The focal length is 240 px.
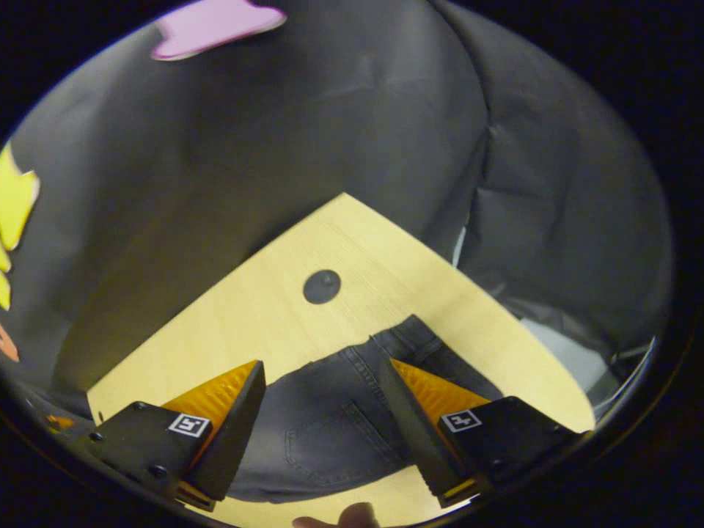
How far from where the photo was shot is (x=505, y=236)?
25.14 inches

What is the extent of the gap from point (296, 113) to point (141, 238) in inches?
11.05

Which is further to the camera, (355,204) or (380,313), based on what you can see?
(355,204)

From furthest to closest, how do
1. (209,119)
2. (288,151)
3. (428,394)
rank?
(288,151) > (209,119) > (428,394)

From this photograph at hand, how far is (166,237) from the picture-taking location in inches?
9.66

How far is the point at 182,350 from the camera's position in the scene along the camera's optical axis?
0.285 metres

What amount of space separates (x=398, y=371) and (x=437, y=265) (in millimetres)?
170

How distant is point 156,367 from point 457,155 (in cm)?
76.1

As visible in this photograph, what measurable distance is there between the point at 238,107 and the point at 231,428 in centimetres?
32.7

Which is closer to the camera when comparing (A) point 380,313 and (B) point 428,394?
(B) point 428,394

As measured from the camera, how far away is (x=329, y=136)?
11.61 inches

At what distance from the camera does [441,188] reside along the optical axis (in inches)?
18.21

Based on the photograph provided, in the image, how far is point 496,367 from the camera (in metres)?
0.176

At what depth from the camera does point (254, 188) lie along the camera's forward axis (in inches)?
11.29

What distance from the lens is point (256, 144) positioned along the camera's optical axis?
0.801 feet

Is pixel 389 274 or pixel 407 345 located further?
pixel 389 274

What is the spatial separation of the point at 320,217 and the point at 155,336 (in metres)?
0.416

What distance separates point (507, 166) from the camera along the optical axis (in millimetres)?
460

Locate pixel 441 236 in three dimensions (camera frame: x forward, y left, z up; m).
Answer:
(0.626, -0.251, 0.087)

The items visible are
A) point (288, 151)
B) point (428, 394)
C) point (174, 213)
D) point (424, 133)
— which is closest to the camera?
point (428, 394)

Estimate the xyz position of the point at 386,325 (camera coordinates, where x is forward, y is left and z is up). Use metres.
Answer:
(0.238, -0.037, -0.072)

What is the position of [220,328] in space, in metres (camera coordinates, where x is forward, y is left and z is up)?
(0.293, 0.189, -0.108)

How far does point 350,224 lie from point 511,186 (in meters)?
0.494
